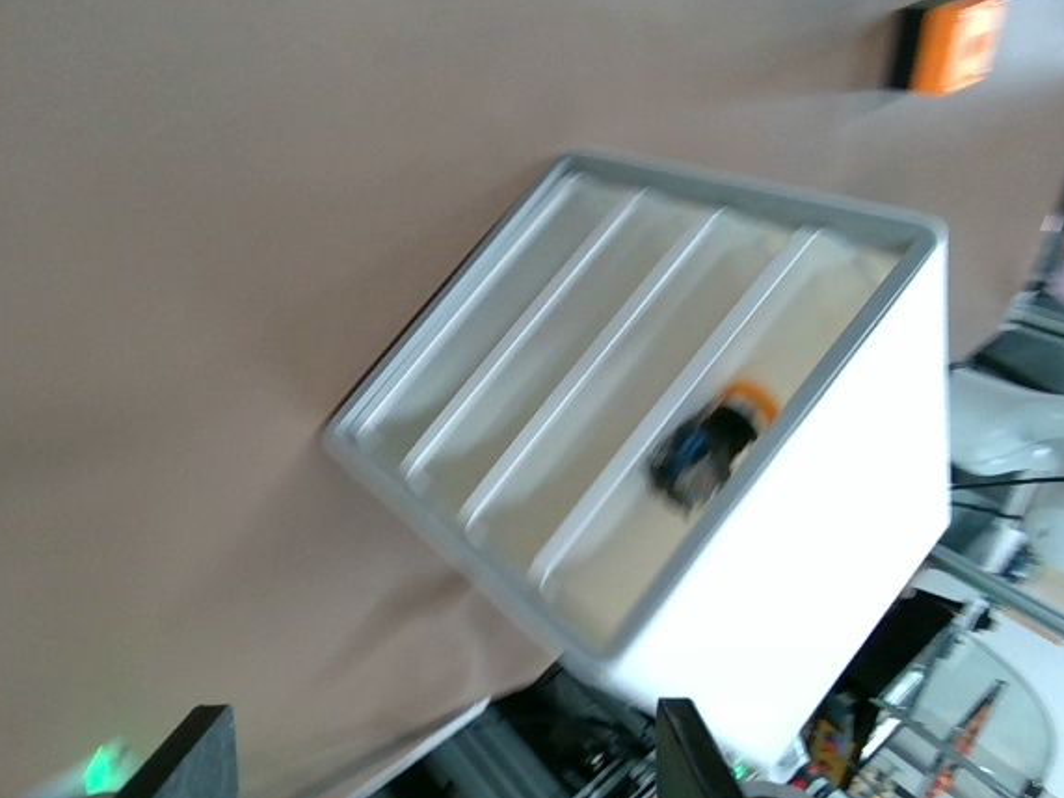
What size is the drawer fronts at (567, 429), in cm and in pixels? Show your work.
Actual span ≈ 28.6 cm
Edge pixels: (456, 560), (770, 190)
Span in pixels = √((770 − 456)² + (560 − 190)²) = 485 px
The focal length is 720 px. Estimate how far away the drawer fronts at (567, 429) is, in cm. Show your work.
Distance = focal length × actual span / span in pixels = 720 × 28.6 / 485 = 42.5 cm
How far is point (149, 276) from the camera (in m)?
0.41
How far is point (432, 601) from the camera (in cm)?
70.1
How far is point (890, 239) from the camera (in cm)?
38.2
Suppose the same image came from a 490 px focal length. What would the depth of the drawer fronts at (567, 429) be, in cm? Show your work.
Distance = focal length × actual span / span in pixels = 490 × 28.6 / 485 = 28.9 cm
